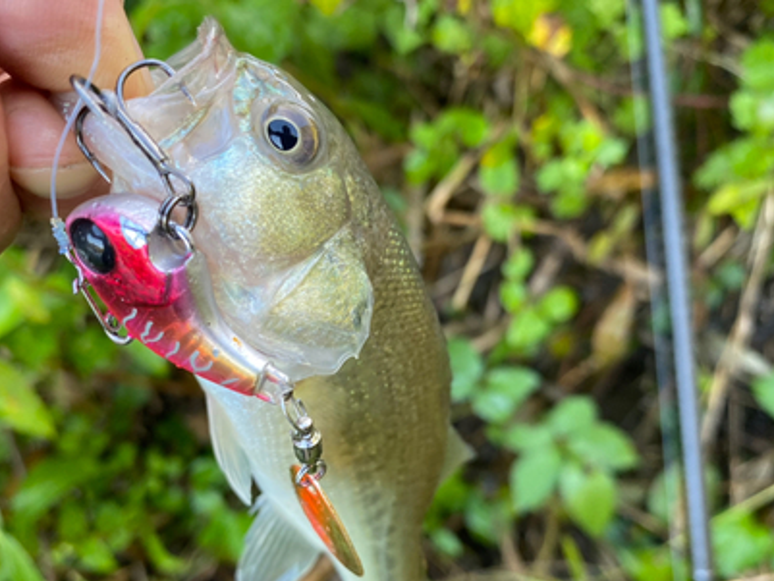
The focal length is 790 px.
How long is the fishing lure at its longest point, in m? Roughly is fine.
It's about 0.07 m long.
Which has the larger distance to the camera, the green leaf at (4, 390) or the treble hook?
It would be the green leaf.
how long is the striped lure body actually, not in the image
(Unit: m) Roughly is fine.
Around 0.03 m, longest side.
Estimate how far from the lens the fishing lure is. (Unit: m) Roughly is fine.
I'd say 0.10 m.
